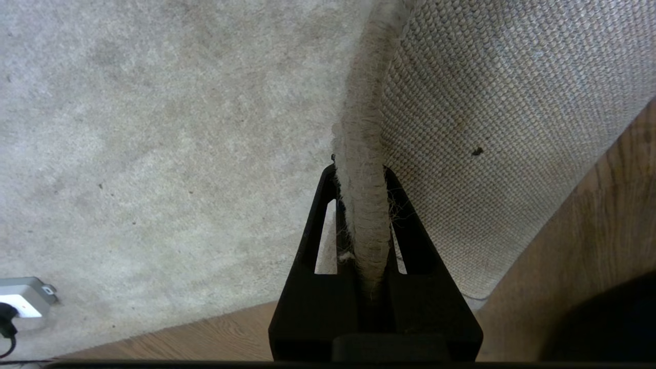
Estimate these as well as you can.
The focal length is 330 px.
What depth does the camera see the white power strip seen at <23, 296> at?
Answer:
41.5 centimeters
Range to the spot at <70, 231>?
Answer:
38.3 centimeters
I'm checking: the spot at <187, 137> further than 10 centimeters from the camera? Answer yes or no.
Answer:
yes
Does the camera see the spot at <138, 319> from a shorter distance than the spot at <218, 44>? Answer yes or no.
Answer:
no
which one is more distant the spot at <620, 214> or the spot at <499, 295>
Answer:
the spot at <499, 295>
